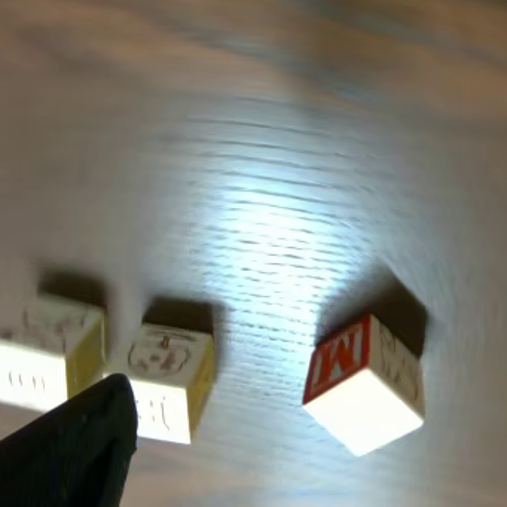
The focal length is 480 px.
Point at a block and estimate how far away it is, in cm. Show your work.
Pixel: (365, 402)
Edges: (321, 344), (408, 431)
Size in pixels = sqrt((408 - 321)^2 + (431 - 344)^2) = 123 px
Real size ≈ 4.4 cm
Distance = focal length * real size / size in pixels = 480 * 4.4 / 123 = 17.2 cm
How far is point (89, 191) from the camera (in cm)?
17.1
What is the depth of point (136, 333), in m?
0.198
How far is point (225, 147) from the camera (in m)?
0.158
